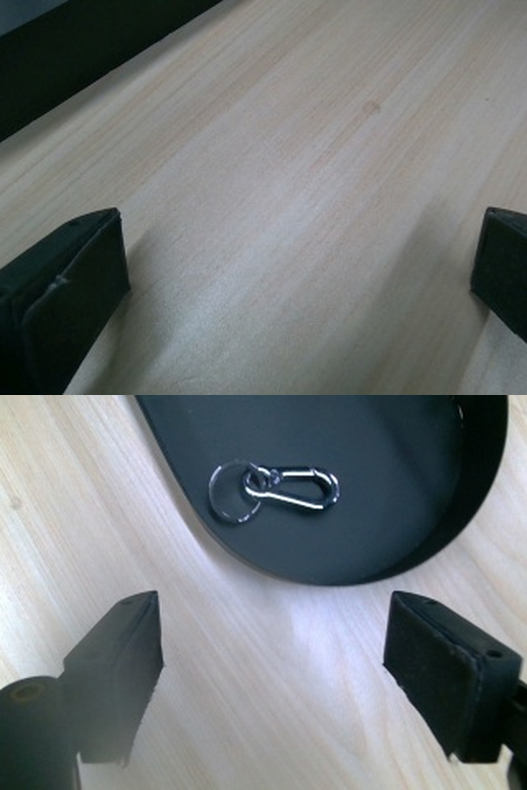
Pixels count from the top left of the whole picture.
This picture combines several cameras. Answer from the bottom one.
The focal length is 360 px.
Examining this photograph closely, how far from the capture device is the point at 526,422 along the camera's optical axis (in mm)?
202

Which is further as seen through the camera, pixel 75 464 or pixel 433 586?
pixel 433 586

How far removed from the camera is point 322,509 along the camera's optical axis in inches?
7.43

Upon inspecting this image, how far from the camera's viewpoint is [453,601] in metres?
0.200

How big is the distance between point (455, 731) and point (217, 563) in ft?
0.442

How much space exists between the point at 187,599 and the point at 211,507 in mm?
49

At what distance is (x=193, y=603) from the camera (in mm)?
184

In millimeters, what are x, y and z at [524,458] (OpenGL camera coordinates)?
(142, 73, -202)

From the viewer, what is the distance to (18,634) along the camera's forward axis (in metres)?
0.175

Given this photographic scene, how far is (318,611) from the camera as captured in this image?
0.191 meters

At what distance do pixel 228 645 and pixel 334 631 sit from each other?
57 mm

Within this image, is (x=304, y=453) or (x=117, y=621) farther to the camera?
(x=304, y=453)

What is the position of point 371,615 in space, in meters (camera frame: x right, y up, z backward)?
(0.057, -0.013, -0.195)

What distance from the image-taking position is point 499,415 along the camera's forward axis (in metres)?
0.177

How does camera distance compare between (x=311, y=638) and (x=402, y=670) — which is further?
(x=311, y=638)

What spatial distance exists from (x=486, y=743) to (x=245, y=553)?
135 mm

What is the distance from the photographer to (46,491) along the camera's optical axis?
0.176 meters

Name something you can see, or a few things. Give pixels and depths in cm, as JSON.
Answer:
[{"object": "carabiner", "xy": [293, 484], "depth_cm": 18.8}]
